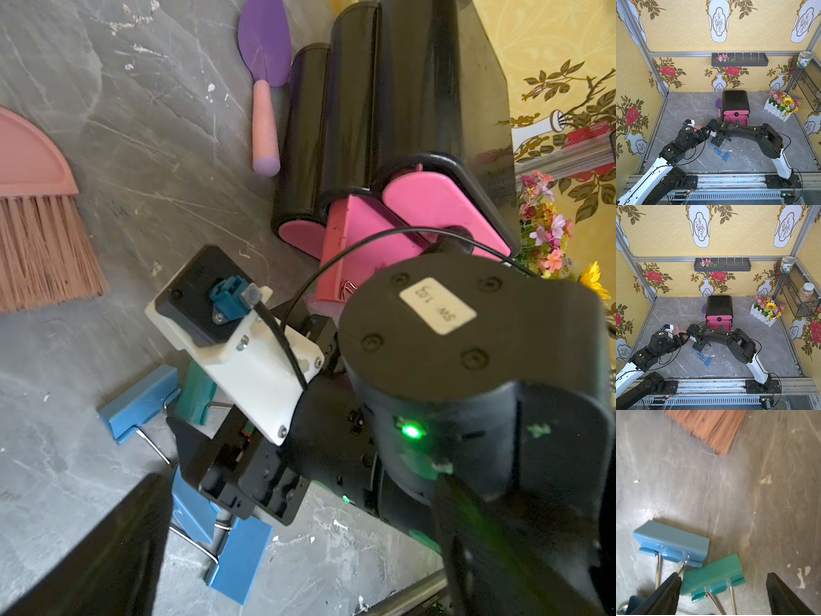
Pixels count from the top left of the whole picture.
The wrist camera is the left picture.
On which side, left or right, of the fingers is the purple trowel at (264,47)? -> Left, I think.
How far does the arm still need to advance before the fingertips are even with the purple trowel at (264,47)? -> 38 centimeters or so.
